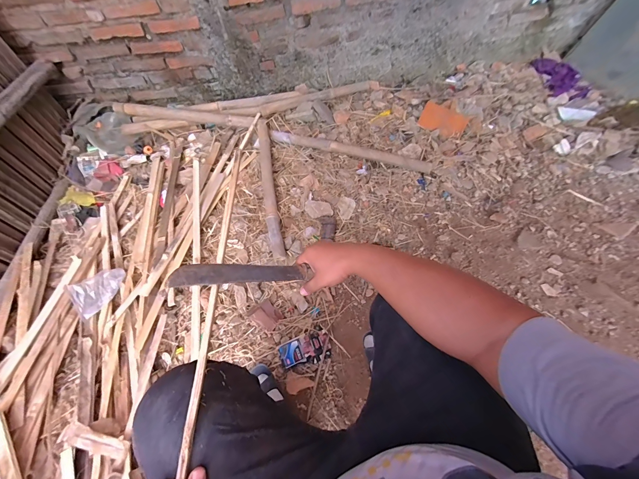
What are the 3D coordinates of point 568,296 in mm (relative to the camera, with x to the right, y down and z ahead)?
(757, 174, 847)

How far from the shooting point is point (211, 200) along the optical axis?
1.066m

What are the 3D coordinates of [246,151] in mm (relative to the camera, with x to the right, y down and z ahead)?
(-311, -378, 1192)

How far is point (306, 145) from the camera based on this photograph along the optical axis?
3.891 feet

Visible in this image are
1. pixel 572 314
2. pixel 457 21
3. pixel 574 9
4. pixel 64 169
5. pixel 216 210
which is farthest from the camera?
pixel 574 9

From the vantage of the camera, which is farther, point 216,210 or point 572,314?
point 216,210

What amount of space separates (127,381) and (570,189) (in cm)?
164.1

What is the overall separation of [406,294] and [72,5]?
1578mm

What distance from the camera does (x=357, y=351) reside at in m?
0.807

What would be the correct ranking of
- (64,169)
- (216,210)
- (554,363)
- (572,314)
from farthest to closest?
(64,169), (216,210), (572,314), (554,363)

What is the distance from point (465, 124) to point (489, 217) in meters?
0.458

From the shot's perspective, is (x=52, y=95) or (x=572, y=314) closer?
(x=572, y=314)

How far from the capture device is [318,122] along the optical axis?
132.9 centimetres

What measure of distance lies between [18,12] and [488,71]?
2.115 m

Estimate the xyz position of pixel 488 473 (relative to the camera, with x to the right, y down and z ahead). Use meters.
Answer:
(0.185, 0.258, 0.307)

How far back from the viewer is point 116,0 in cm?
106.8

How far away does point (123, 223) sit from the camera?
1.039 metres

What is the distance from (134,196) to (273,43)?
89.9 cm

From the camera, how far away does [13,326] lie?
2.679 feet

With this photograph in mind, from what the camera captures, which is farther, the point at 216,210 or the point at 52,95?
the point at 52,95

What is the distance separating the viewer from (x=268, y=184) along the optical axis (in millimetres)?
1048

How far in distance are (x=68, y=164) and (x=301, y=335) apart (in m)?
1.224

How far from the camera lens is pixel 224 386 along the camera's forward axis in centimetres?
41.3
